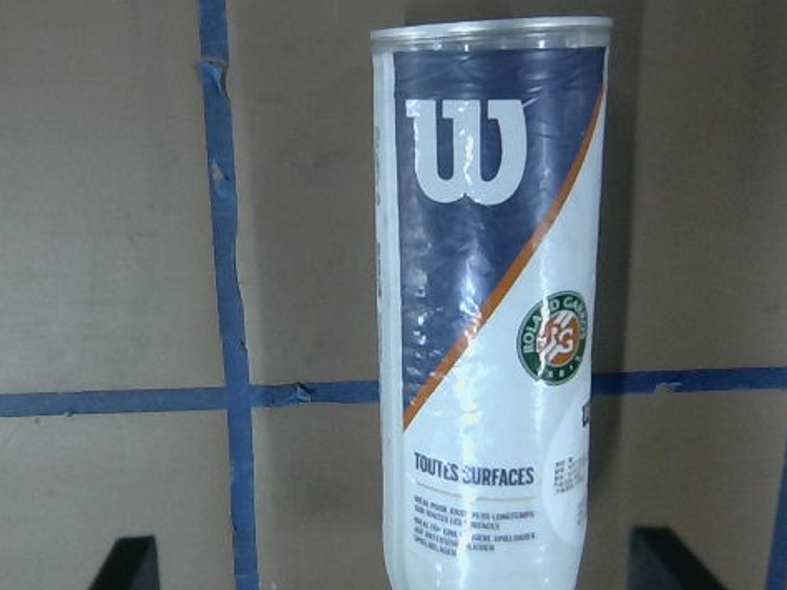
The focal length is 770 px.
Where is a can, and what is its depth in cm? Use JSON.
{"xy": [487, 105], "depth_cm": 21.9}
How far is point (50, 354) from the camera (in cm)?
31.1
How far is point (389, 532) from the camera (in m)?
0.280
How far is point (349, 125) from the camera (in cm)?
29.1
